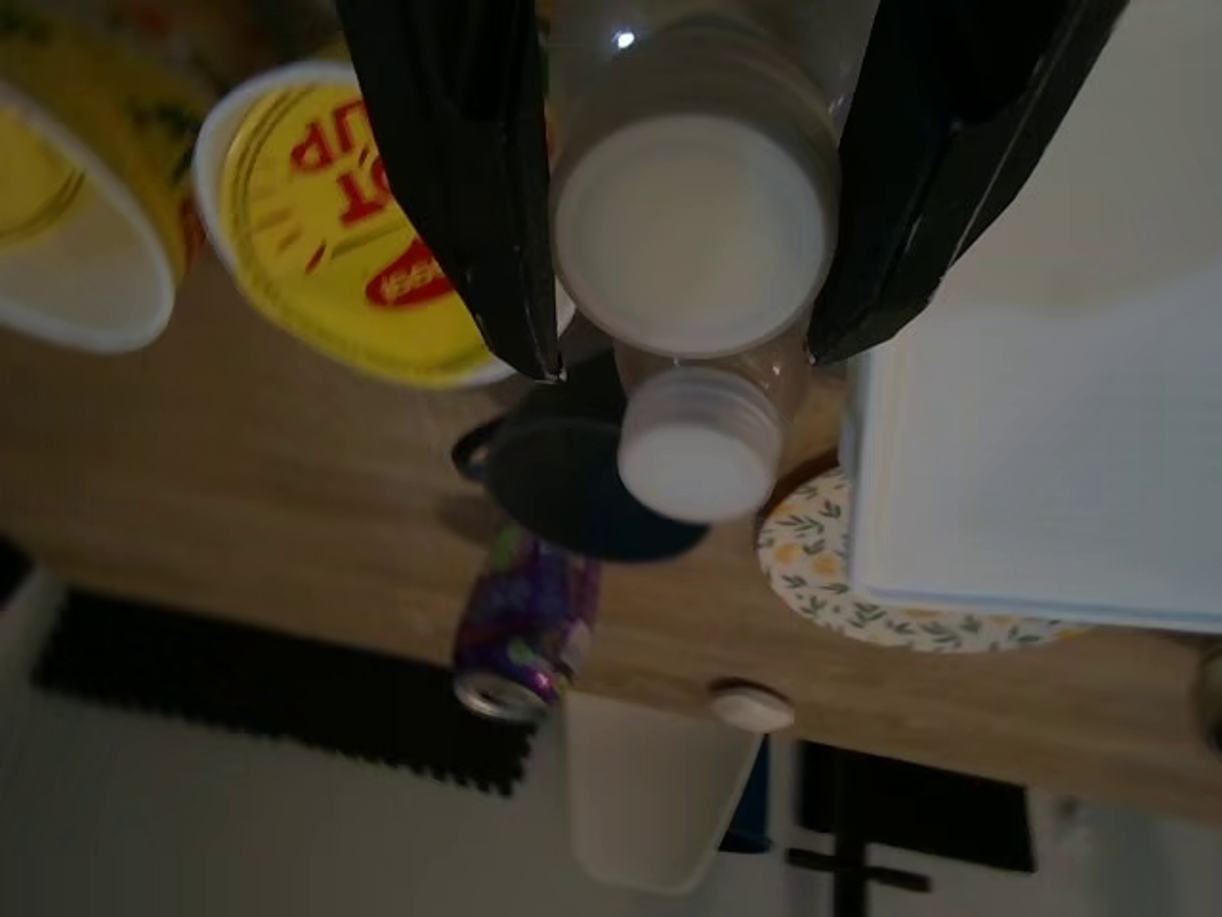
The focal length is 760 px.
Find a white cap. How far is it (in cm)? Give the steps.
Location: (701, 438)
Edge pixels: (624, 431), (778, 459)
Apparent size = √((778 - 624)² + (459 - 431)²) = 157 px
True size ≈ 2.9 cm
Distance from the camera = focal length · true size / apparent size = 760 · 2.9 / 157 = 14.0 cm
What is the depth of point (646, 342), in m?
0.101
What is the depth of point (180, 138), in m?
0.172
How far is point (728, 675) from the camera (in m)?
0.523
